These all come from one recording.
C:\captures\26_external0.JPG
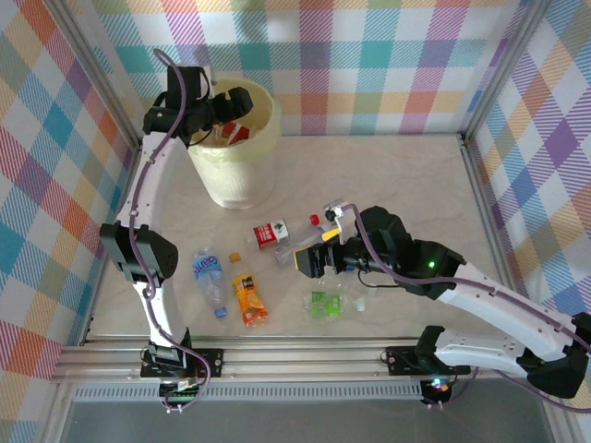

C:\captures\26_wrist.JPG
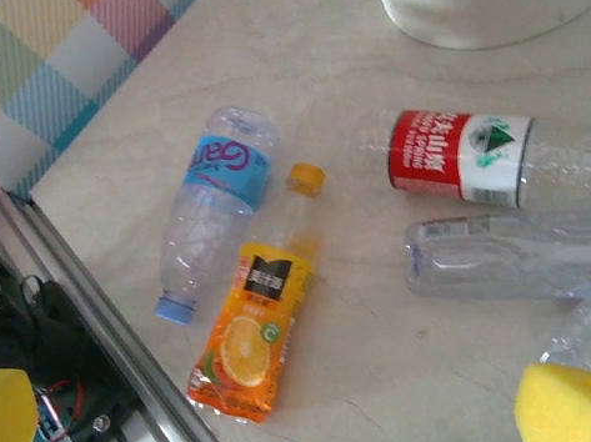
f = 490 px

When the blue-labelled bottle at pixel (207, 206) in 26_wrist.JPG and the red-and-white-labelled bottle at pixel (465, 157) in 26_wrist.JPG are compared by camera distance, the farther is the blue-labelled bottle.
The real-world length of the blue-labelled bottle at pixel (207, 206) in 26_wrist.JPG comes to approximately 20.4 cm.
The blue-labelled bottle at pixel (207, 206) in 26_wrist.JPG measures 6.8 cm across.
